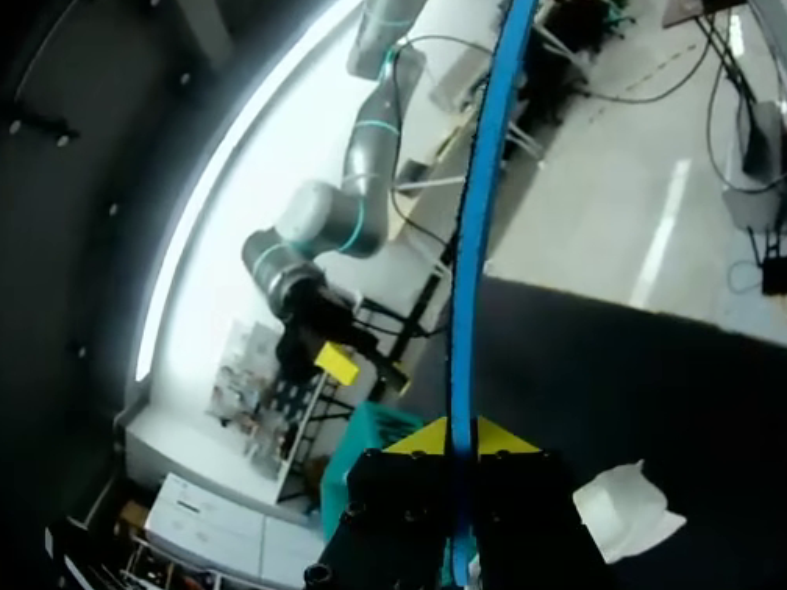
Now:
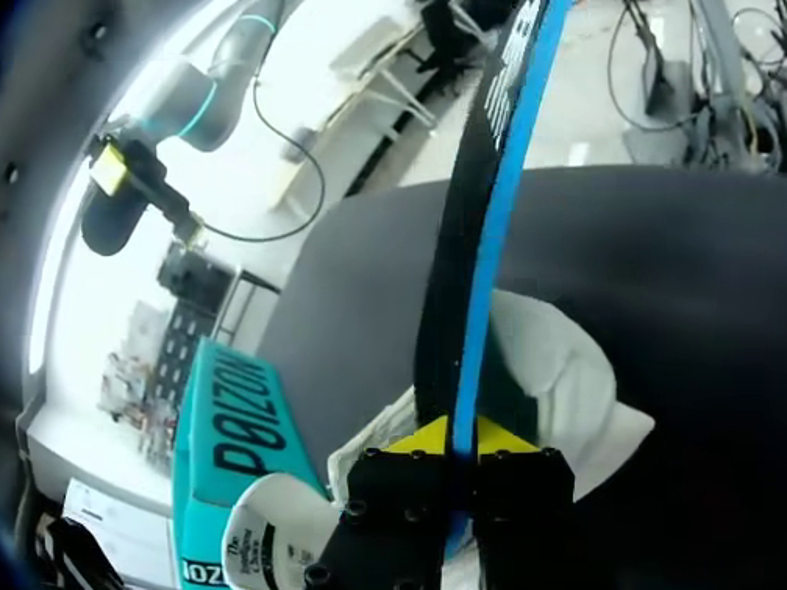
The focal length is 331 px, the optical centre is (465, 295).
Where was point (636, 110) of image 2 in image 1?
[734, 169]
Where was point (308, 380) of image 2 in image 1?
hidden
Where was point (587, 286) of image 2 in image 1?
[671, 429]
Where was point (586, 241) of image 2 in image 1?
[676, 395]
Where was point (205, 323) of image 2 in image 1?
hidden
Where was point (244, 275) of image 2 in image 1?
[364, 303]
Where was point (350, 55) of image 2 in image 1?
[446, 85]
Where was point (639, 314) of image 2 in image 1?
[695, 455]
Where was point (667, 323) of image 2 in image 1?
[709, 464]
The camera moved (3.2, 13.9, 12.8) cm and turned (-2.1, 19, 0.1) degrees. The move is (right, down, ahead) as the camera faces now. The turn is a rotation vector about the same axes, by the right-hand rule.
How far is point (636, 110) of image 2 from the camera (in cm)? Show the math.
In image 1: (734, 169)
Lens distortion: too large to triangulate
Estimated depth ≈ 79.5 cm
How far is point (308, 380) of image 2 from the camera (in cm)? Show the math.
In image 1: hidden, so can't triangulate
Estimated depth ≈ 42.8 cm
